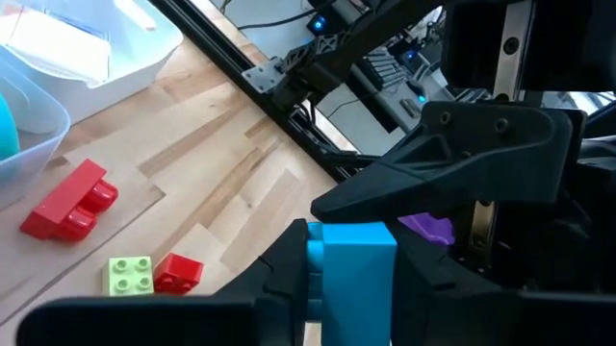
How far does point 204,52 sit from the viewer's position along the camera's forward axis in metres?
0.545

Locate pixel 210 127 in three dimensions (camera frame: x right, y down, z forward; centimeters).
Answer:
(-14.3, -7.0, 44.5)

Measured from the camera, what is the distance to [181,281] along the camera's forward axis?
265 millimetres

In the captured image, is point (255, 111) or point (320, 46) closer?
point (320, 46)

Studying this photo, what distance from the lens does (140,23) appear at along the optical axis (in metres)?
0.379

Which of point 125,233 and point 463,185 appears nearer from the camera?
point 463,185

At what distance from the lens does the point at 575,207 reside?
4.75 inches

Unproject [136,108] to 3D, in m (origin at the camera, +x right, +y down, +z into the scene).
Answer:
(-0.211, -0.082, 0.374)

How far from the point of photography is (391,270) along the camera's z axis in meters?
0.080

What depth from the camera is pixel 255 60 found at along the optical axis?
645mm

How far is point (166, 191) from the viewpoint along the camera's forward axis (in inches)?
13.30

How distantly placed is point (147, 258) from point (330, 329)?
0.234 metres

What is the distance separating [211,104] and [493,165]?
444mm

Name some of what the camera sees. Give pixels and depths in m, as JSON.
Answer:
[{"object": "light blue block", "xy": [353, 274], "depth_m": 0.082}, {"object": "green block", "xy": [130, 274], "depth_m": 0.248}, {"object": "small red block", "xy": [180, 272], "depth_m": 0.264}]

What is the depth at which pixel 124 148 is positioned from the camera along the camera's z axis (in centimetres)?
33.3

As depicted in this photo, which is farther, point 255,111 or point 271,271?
point 255,111

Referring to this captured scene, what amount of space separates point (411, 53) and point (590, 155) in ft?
4.557

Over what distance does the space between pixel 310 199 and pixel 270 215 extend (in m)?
0.100
